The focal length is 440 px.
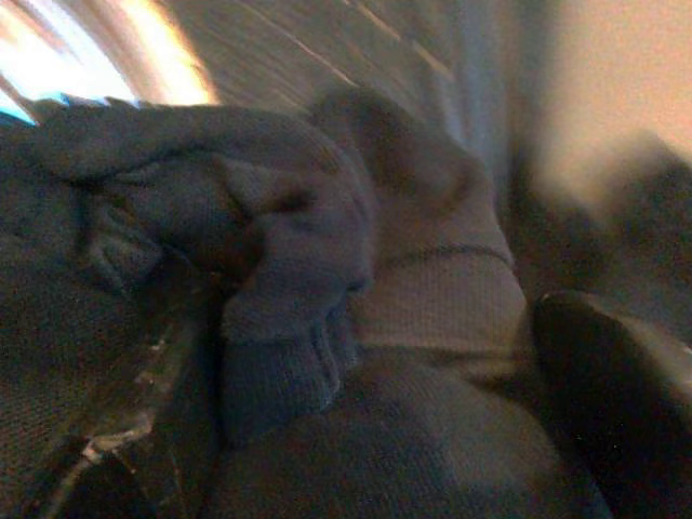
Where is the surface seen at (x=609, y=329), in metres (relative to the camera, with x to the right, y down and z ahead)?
(0.045, 0.012, 0.077)

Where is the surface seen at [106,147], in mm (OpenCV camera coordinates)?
(-53, -24, 95)

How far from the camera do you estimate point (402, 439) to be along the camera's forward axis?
0.245 feet

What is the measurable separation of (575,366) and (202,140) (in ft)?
0.291

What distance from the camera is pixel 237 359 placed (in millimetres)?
77

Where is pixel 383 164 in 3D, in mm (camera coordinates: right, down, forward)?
(9, -25, 119)

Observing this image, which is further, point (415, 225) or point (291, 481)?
point (415, 225)

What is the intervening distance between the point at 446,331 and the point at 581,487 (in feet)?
0.120

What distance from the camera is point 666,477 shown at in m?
0.064

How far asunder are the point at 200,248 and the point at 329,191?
1.26 inches

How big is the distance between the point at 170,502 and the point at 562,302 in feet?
0.263

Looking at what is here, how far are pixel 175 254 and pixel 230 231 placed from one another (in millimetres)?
16

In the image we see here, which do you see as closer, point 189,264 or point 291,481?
point 291,481

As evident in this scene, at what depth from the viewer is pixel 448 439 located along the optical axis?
7.5 cm

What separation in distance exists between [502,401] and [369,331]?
3.0 centimetres

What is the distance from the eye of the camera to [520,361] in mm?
94

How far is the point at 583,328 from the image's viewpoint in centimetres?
8.4

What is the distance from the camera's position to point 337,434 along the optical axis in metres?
0.077

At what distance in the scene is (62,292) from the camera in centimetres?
8.9

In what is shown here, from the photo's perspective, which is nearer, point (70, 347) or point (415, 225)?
point (70, 347)

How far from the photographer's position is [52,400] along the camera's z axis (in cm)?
7.7
